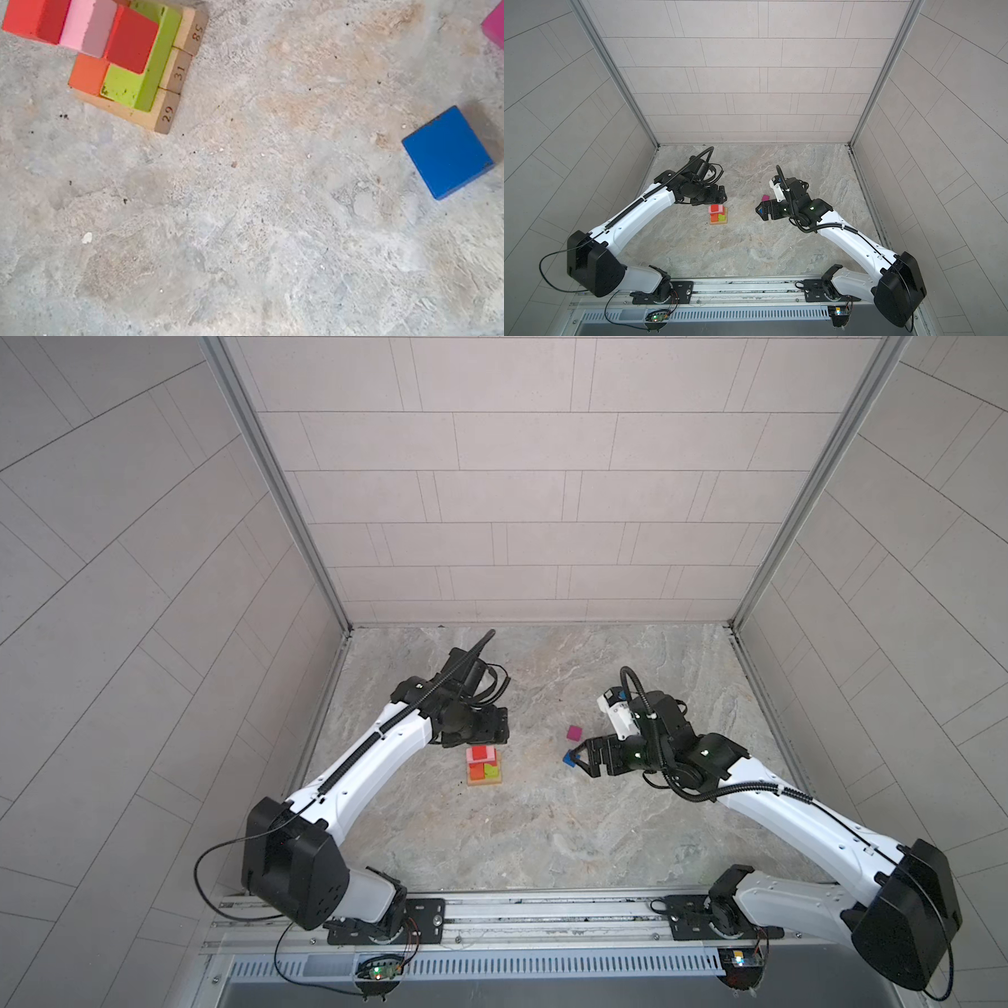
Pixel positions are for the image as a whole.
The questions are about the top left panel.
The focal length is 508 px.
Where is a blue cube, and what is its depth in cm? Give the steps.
Position in the image: (447, 151)
Opposite edges: (418, 172), (476, 134)
Size in pixels = √((476 − 418)² + (172 − 134)²) = 69 px
Physical size ≈ 3.0 cm
Depth = focal length × physical size / size in pixels = 508 × 3.0 / 69 = 22.1 cm
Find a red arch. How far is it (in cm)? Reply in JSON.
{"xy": [131, 38], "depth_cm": 28.3}
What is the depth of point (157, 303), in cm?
30.0
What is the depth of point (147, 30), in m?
0.292
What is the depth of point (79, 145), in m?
0.351
